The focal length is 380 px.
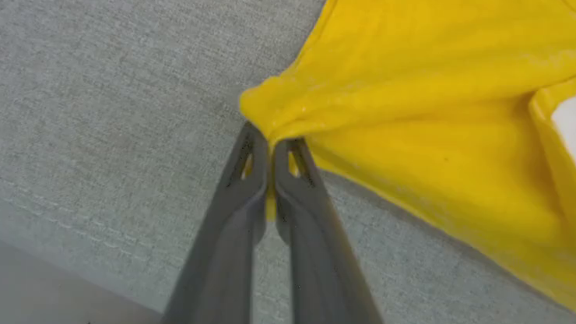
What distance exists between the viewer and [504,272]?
165 millimetres

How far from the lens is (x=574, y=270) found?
15.5cm

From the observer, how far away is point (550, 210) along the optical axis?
0.147 meters

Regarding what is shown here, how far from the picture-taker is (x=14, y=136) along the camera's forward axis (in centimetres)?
13.5

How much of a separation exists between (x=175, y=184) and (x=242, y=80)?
4.7 cm

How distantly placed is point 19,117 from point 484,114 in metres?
0.178

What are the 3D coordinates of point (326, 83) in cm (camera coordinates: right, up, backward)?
(1.4, 2.8, -13.4)

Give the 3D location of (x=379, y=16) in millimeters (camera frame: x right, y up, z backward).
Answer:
(37, 58, -147)

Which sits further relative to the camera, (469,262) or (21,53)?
(469,262)

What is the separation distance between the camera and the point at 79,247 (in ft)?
0.481

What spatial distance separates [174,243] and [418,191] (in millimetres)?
93

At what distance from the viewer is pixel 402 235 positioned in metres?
0.157

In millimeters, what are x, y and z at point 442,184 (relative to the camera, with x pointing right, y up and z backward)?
(55, -7, -141)

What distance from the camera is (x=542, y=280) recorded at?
0.526 feet

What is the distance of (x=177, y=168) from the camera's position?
0.143 m

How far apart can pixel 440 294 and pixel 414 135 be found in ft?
0.214

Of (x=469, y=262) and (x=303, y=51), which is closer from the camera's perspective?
(x=303, y=51)

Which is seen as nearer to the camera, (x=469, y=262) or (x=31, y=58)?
(x=31, y=58)

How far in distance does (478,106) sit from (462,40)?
0.087 ft

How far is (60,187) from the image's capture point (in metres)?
0.139

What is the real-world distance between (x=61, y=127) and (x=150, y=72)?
1.56 inches
